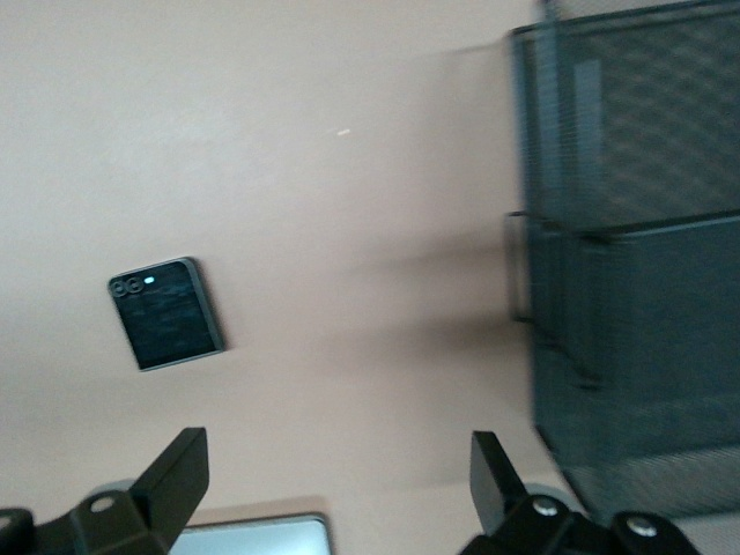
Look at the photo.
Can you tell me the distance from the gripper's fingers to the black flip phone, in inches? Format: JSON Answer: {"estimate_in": 10.4}
